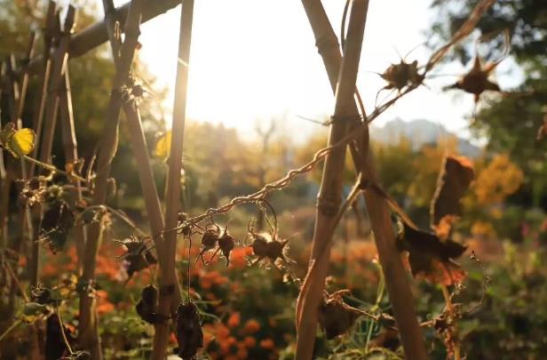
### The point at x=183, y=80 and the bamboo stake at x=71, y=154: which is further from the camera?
bamboo stake at x=71, y=154

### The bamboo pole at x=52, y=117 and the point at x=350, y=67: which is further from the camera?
bamboo pole at x=52, y=117

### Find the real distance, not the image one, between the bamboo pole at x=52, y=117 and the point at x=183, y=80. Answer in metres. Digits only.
0.90

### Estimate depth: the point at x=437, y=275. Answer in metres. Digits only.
1.75

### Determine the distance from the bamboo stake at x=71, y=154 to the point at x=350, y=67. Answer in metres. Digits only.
1.26

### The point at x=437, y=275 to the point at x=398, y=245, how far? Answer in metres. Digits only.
0.10

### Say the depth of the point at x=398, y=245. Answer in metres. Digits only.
1.76

